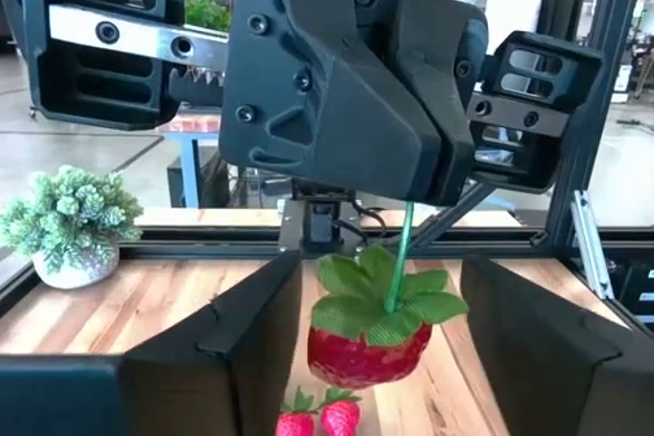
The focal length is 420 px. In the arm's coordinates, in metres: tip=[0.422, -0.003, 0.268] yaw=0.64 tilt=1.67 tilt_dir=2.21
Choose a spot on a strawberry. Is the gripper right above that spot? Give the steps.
Strawberry: at (366, 356)
Spot straight below the gripper: (383, 278)
Error right in the image ≈ -0.003 m
Error up in the image ≈ 0.001 m
Image right, in the arm's axes = (cos(yaw), sin(yaw)) = (cos(0.64), sin(0.64)) = (0.802, 0.597)
Image up, in the arm's axes = (-sin(yaw), cos(yaw)) = (-0.597, 0.802)
Move = error right · image right + error up · image up = -0.003 · (0.802, 0.597) + 0.001 · (-0.597, 0.802) = (-0.003, -0.001) m
Target = tip + move = (0.422, -0.003) + (-0.003, -0.001) = (0.419, -0.004) m
Length of the move = √((-0.003)² + (-0.001)²) = 0.003 m
Lined up (within 0.02 m)? 0.003 < 0.02, so yes
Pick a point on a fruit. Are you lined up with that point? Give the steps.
Fruit: at (340, 409)
Spot straight below the gripper: (383, 278)
Error right in the image ≈ -0.009 m
Error up in the image ≈ 0.192 m (as if seen from straight overhead; perspective puts the point's pixel below the landing spot)
Image right, in the arm's axes = (cos(yaw), sin(yaw)) = (cos(0.64), sin(0.64)) = (0.802, 0.597)
Image up, in the arm's axes = (-sin(yaw), cos(yaw)) = (-0.597, 0.802)
Move = error right · image right + error up · image up = -0.009 · (0.802, 0.597) + 0.192 · (-0.597, 0.802) = (-0.122, 0.149) m
Target = tip + move = (0.422, -0.003) + (-0.122, 0.149) = (0.300, 0.146) m
Length of the move = √((-0.122)² + 0.149²) = 0.193 m
Lined up (within 0.02 m)? 0.193 ≥ 0.02, so no
